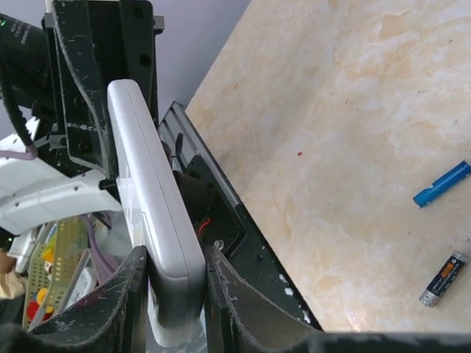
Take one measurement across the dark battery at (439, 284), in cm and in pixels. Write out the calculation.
Real span ≈ 4.2 cm
Opposite edges: (424, 305), (462, 254)
Span in the image = √((462 − 424)² + (305 − 254)²) = 64 px
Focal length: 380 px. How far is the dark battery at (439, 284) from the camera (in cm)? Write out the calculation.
Distance from the camera = focal length × real span ÷ span in the image = 380 × 4.2 ÷ 64 = 24.9 cm
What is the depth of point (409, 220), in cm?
29.0
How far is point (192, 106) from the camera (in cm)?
68.8
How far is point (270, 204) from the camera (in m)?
0.432
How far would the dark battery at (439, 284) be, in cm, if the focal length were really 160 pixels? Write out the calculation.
Distance from the camera = focal length × real span ÷ span in the image = 160 × 4.2 ÷ 64 = 10.5 cm
